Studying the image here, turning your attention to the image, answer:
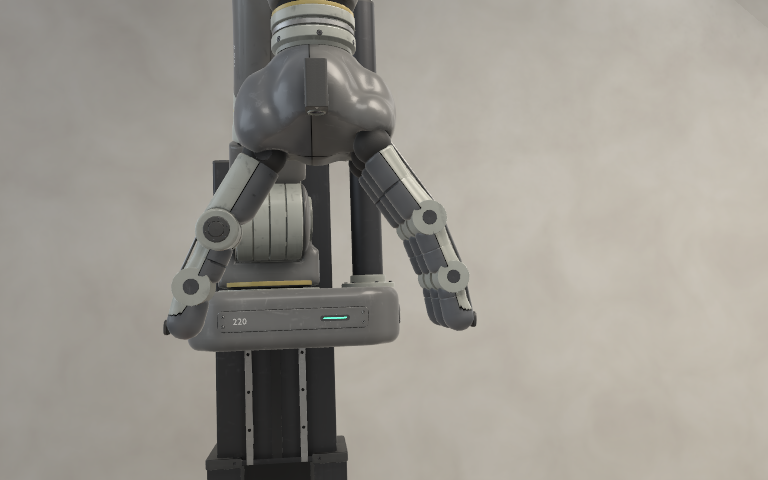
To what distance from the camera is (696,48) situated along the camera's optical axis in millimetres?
3237

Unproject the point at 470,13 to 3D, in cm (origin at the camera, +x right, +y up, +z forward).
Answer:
(40.9, 107.1, 312.7)

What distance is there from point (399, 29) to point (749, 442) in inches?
100.18

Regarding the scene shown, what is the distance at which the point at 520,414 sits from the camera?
3.009 m

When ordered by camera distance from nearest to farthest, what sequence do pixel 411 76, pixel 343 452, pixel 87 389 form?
pixel 343 452, pixel 87 389, pixel 411 76

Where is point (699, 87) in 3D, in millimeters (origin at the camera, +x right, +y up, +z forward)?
(1539, 744, 3224)

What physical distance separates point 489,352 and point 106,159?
1.909m

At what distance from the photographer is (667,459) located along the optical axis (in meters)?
3.067

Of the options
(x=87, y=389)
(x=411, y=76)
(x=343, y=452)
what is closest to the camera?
(x=343, y=452)

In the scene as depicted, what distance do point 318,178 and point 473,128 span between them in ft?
6.858

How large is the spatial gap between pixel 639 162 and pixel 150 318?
2364mm

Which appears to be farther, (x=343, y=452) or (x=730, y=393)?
(x=730, y=393)

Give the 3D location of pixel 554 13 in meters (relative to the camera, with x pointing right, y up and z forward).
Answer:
(0.818, 1.087, 3.172)

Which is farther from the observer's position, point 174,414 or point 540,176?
point 540,176

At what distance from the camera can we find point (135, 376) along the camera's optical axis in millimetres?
2843

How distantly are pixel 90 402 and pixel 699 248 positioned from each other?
2856 mm

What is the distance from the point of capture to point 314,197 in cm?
110.4

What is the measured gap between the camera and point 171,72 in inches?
116.38

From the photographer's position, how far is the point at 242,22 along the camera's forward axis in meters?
0.843

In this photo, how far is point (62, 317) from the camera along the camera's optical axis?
9.282ft

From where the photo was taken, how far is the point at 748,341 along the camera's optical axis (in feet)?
10.344

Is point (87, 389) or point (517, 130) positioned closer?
point (87, 389)

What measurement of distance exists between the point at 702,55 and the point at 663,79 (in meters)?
0.242
